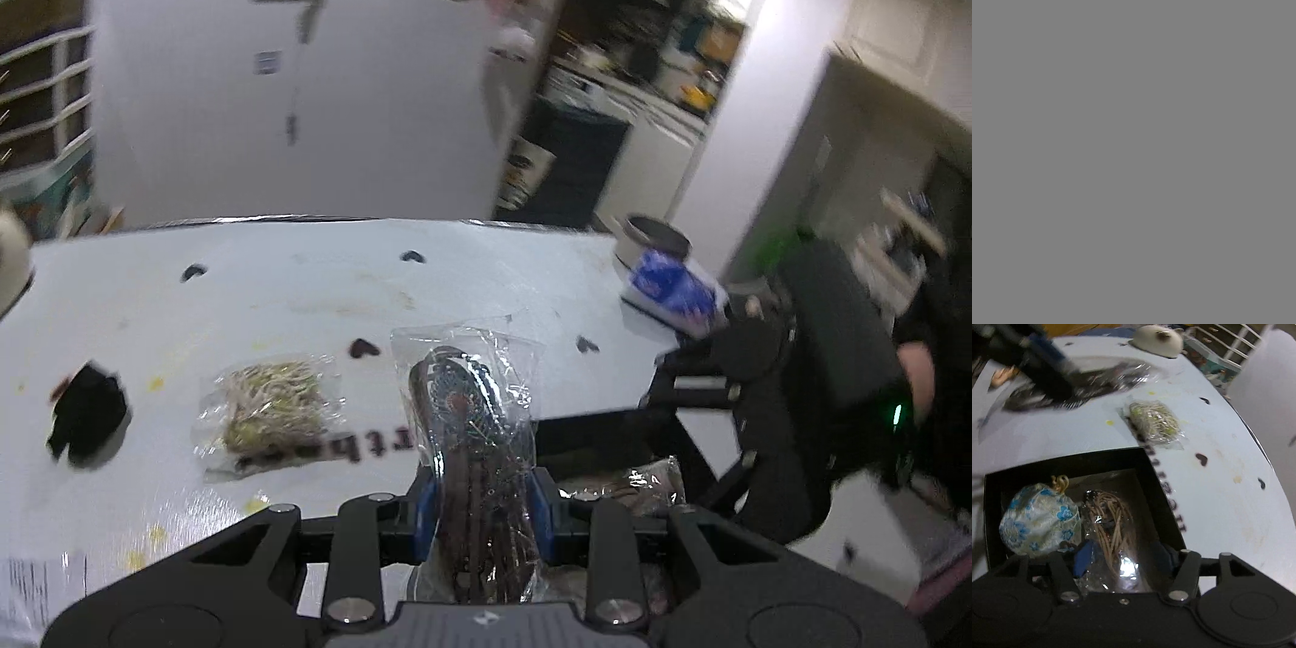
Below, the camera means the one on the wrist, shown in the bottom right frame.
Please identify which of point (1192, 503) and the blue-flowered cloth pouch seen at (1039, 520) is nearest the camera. blue-flowered cloth pouch seen at (1039, 520)
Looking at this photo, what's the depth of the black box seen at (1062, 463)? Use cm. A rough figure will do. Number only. 18
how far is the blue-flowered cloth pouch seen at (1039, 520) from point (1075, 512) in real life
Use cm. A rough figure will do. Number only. 4
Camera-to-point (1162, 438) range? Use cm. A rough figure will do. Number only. 30
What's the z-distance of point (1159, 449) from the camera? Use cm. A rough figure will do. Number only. 30
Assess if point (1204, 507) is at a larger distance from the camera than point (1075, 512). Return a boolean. true
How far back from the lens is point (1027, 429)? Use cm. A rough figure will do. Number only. 26
